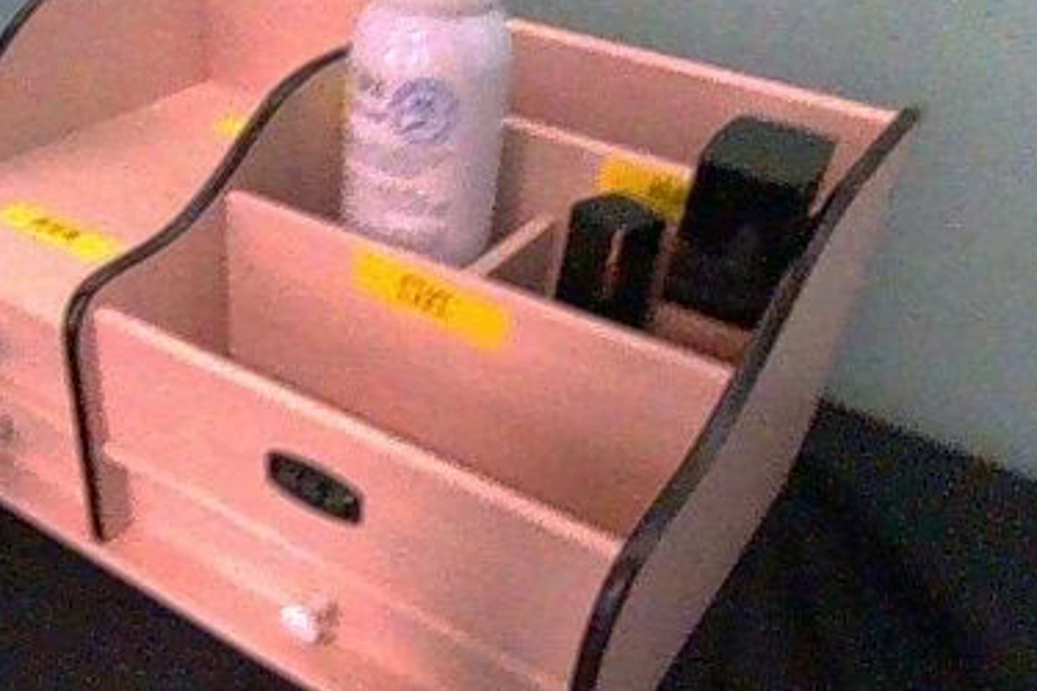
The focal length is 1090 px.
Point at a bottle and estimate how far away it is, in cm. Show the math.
Pixel: (432, 37)
Endpoints: (349, 58), (509, 72)
Size in pixels = √((509 - 349)² + (72 - 58)²) = 161 px
Actual size ≈ 4.3 cm
Depth = focal length · actual size / size in pixels = 1090 · 4.3 / 161 = 29.1 cm
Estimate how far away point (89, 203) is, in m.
0.366
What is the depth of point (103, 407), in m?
0.318
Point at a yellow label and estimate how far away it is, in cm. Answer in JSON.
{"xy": [388, 280], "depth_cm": 30.6}
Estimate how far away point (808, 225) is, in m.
0.265
